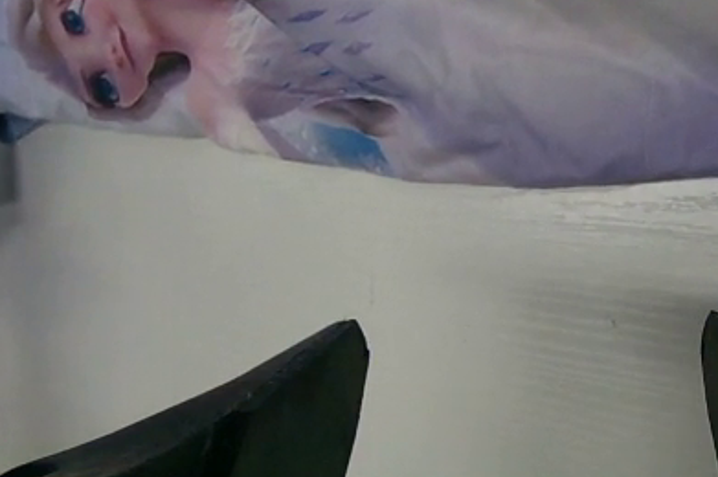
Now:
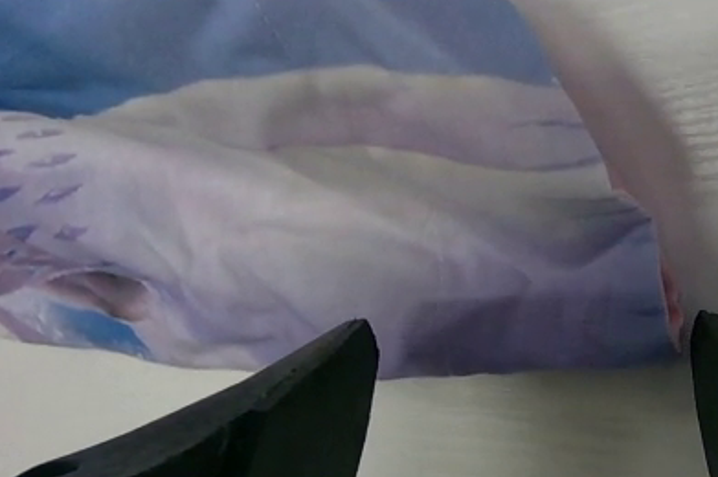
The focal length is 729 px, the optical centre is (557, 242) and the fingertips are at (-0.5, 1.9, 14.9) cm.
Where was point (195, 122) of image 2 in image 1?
out of view
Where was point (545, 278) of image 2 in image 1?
out of view
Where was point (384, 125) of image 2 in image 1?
out of view
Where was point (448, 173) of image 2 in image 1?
out of view
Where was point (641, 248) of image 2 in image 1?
out of view
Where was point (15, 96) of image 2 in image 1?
out of view
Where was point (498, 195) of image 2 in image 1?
out of view
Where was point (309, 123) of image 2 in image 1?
out of view
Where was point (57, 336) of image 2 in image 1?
[312, 153]
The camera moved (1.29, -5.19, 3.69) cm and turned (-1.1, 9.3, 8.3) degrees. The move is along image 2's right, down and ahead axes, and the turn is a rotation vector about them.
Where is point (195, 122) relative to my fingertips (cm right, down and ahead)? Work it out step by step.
Same point in image 1: out of view, so can't triangulate
Estimated depth ≈ 14.6 cm
Right of the camera = (x - centre x) × depth / focal length = (195 - 557) × 14.6 / 729 = -7.2 cm
Down from the camera = (y - centre y) × depth / focal length = (122 - 242) × 14.6 / 729 = -2.4 cm
From the fingertips = (right, down, depth) - fingertips = (-7.2, -2.4, 14.6) - (-0.5, 1.9, 14.9) = (-6.7, -4.3, -0.3) cm
Between the fingers? no
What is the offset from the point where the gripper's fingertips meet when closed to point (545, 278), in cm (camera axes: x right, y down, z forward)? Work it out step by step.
Same point in image 1: out of view, so can't triangulate
Estimated depth ≈ 15.0 cm
Right of the camera = (x - centre x) × depth / focal length = (545 - 557) × 15.0 / 729 = -0.2 cm
Down from the camera = (y - centre y) × depth / focal length = (278 - 242) × 15.0 / 729 = 0.7 cm
From the fingertips = (right, down, depth) - fingertips = (-0.2, 0.7, 15.0) - (-0.5, 1.9, 14.9) = (0.3, -1.2, 0.1) cm
Between the fingers? maybe
